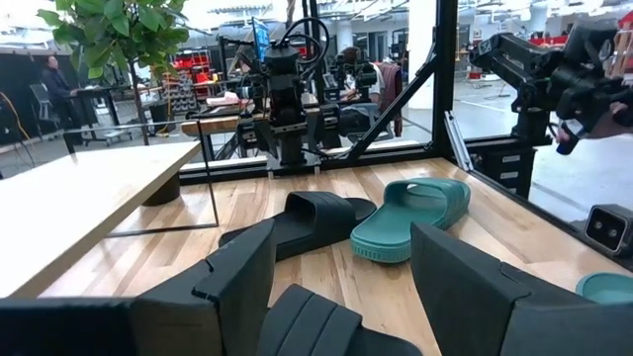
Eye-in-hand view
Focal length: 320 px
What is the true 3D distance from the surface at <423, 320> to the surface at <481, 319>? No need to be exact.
That's roughly 29 centimeters.
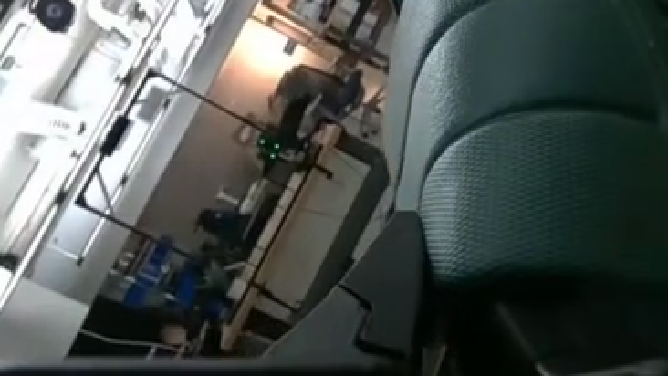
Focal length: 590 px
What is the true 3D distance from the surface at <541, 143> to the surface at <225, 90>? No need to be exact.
That's roughly 429 centimeters.
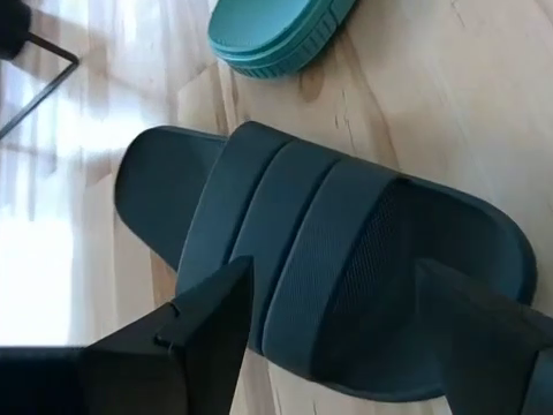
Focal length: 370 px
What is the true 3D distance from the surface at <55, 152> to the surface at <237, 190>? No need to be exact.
That's roughly 33 centimeters.
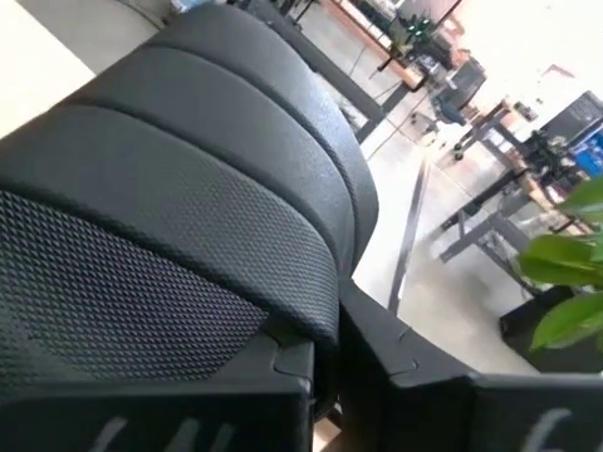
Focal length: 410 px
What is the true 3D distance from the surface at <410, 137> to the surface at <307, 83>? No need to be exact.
That's roughly 487 centimeters.
